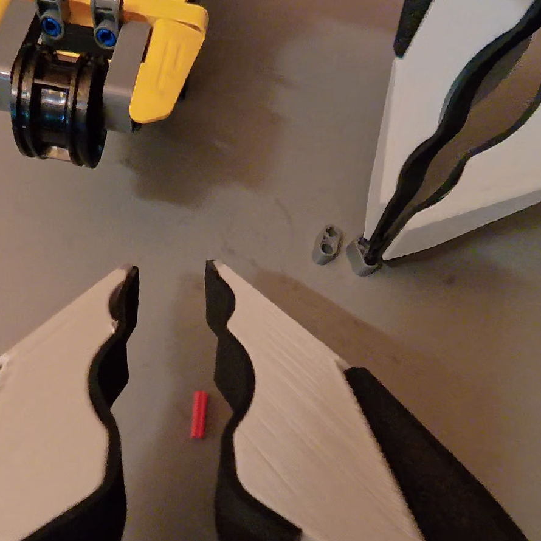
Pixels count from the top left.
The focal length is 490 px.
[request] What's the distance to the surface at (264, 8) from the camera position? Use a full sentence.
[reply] From the lens, the surface at (264, 8) is about 28.2 centimeters away.
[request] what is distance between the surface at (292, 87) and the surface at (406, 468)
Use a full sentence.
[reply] A straight line from the surface at (292, 87) to the surface at (406, 468) would be 21.6 centimeters long.
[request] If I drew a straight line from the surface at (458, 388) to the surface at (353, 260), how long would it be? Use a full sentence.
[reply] The surface at (458, 388) and the surface at (353, 260) are 6.4 centimeters apart.
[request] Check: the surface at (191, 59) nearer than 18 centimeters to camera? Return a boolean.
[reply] True
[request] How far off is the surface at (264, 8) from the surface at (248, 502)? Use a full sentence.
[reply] The actual distance between the surface at (248, 502) and the surface at (264, 8) is close to 27.4 centimeters.
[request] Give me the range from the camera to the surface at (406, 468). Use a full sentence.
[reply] As far as I can tell, the surface at (406, 468) is 7.8 centimeters from the camera.
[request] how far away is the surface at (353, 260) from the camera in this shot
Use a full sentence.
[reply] From the viewpoint of this photo, the surface at (353, 260) is 21.6 centimeters away.
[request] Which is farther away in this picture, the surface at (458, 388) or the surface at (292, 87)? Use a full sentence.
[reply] Measured from the camera, the farther of the surface at (458, 388) and the surface at (292, 87) is the surface at (292, 87).
